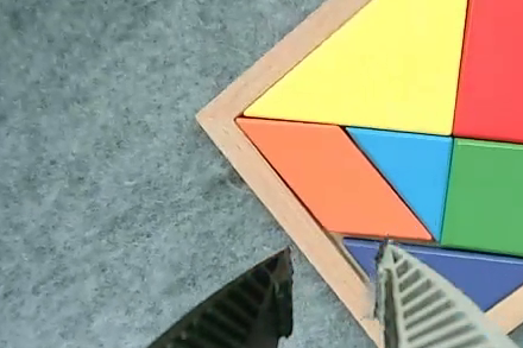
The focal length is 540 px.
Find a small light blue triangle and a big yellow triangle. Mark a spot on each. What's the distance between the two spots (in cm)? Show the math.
Small light blue triangle: at (411, 163), depth ≈ 17.2 cm
Big yellow triangle: at (388, 56), depth ≈ 17.0 cm
Difference in the image plane ≈ 3.5 cm
Depth difference = 17.2 - 17.0 = 0.2 cm
Straight-line distance = √(difference in the image plane² + depth difference²) = √(3.5² + 0.2²) = 3.5 cm
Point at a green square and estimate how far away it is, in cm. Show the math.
Location: (504, 197)
Opposite edges: (495, 252), (509, 144)
Size in pixels = √((509 - 495)² + (252 - 144)²) = 109 px
True size ≈ 3.5 cm
Depth = focal length · true size / size in pixels = 540 · 3.5 / 109 = 17.3 cm
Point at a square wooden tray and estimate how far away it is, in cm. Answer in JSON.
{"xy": [222, 121], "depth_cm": 17.9}
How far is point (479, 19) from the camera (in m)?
0.166
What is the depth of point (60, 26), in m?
0.191
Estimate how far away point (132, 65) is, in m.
0.190
